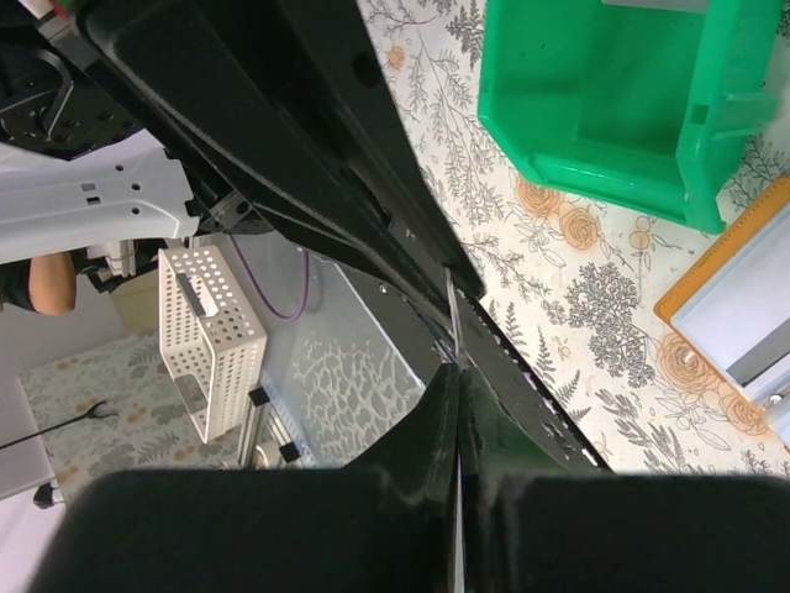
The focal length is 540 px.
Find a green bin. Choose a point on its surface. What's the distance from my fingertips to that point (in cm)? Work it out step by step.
Where the fingertips would meet: pixel (461, 368), depth: about 14.9 cm
Green bin: pixel (623, 104), depth: about 29.9 cm
Ahead = object depth - fingertip depth = 29.9 - 14.9 = 15.0 cm
Right of the fingertips: about 9.0 cm
Down from the fingertips: about -13.0 cm
Straight-line distance = sqrt(ahead^2 + right^2 + down^2) = sqrt(15.0^2 + 9.0^2 + (-13.0)^2) = 21.8 cm
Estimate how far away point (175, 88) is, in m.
0.121
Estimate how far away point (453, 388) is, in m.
0.117
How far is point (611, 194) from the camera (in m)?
0.282
